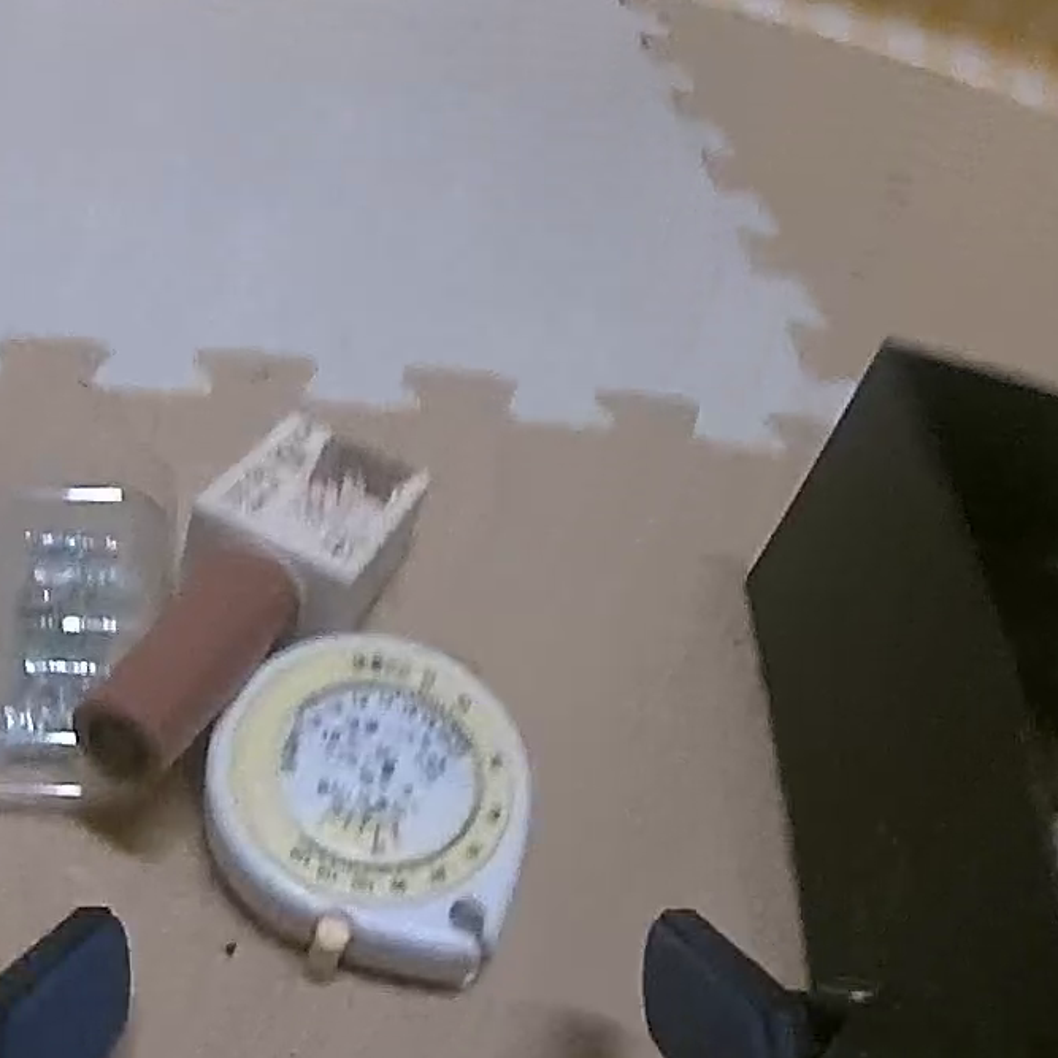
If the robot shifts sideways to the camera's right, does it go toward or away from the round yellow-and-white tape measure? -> away from
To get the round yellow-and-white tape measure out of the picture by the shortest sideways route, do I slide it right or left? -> left
